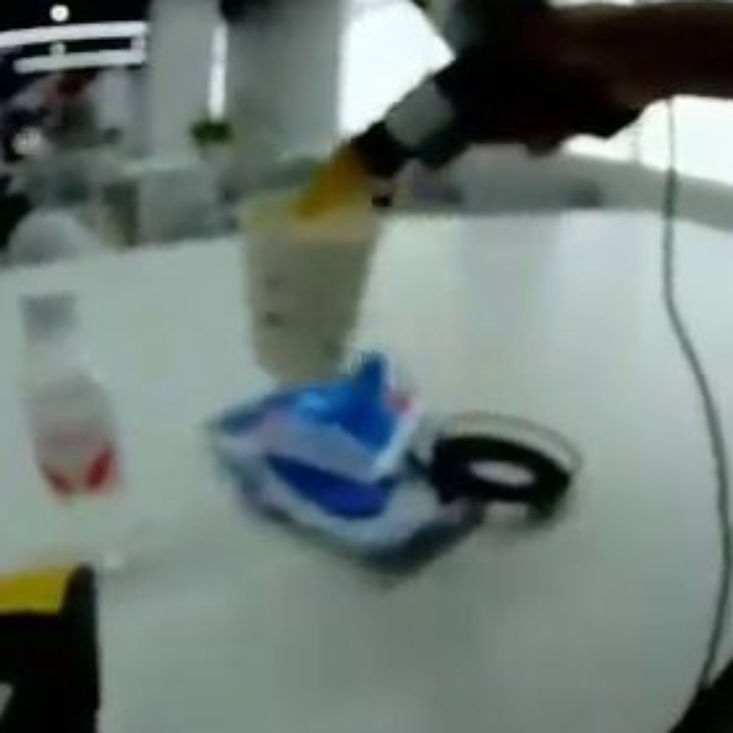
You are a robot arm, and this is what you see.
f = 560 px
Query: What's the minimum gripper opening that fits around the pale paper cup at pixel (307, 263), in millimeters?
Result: ~56 millimetres
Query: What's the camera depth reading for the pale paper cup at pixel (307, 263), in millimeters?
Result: ~245 millimetres
